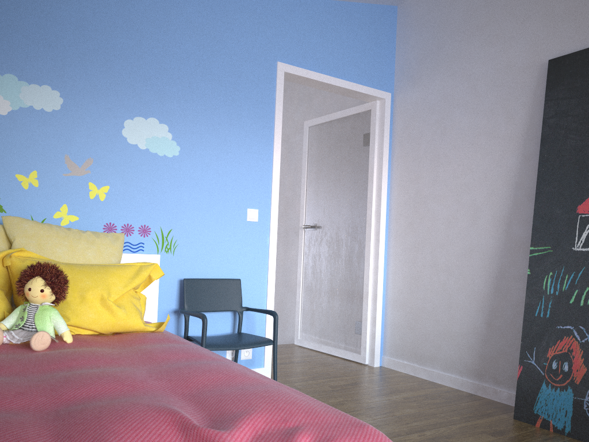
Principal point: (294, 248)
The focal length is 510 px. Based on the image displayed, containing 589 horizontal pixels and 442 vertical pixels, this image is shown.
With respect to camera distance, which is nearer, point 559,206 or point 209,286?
point 559,206

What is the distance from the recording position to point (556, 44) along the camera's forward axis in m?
2.90

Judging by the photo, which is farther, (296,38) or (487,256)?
(296,38)

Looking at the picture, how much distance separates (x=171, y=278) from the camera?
120 inches

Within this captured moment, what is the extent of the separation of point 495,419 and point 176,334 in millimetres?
1871

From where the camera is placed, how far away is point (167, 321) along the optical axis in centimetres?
237

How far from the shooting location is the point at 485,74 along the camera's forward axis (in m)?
3.29

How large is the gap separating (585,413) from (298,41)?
111 inches

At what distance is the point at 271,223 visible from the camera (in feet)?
11.2

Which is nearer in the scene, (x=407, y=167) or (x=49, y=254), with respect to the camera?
(x=49, y=254)

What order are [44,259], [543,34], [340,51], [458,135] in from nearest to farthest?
1. [44,259]
2. [543,34]
3. [458,135]
4. [340,51]

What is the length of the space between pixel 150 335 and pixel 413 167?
7.90 feet

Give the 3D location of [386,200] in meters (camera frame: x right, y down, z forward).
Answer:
(0.71, -0.38, 3.96)

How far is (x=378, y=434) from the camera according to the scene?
1.24 metres

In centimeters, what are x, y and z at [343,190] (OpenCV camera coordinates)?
(41, -49, 428)

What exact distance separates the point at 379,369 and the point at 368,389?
24.3 inches

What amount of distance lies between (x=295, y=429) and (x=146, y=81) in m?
2.41

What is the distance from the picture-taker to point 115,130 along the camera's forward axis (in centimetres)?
286

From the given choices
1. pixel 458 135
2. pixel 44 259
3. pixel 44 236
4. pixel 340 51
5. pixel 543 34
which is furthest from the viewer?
pixel 340 51

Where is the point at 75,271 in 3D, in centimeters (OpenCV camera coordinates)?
(-93, 9, 216)

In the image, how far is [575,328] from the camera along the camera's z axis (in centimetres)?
257

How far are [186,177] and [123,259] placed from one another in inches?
24.9

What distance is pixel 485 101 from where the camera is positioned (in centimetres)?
328
